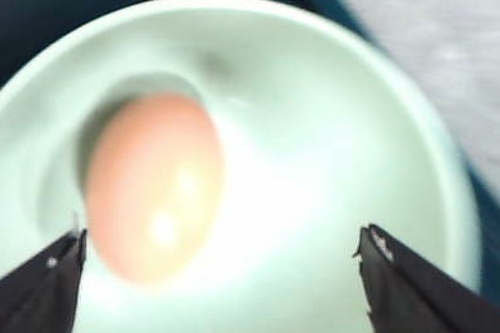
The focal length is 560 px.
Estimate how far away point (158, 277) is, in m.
0.179
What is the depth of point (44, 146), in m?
0.163
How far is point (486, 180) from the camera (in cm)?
22.1
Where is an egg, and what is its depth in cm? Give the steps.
Position in the image: (153, 183)
Edge pixels: (153, 94), (153, 281)
Size in the image = 281 - 94 = 187 px
True size ≈ 5.9 cm
Depth = focal length · true size / size in the image = 560 · 5.9 / 187 = 17.7 cm
